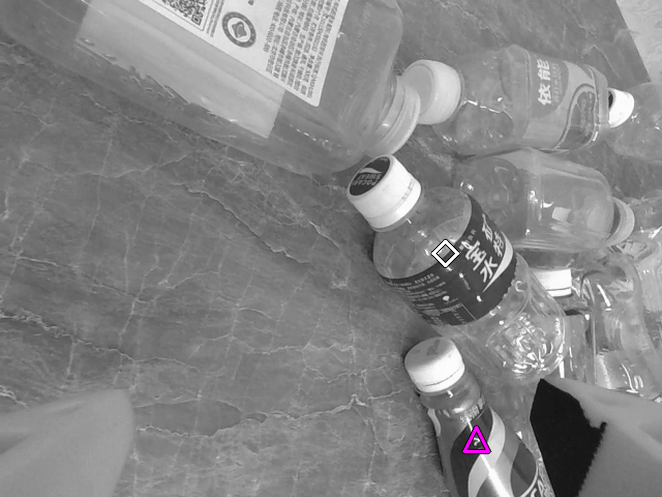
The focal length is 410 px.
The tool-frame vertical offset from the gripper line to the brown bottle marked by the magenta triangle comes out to 12.3 centimetres down.
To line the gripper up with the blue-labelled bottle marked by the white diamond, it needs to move 5.2 centimetres to the right.
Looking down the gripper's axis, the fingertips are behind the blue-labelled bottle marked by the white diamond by 9.9 centimetres.
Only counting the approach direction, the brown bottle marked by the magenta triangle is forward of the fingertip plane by 9.0 centimetres.
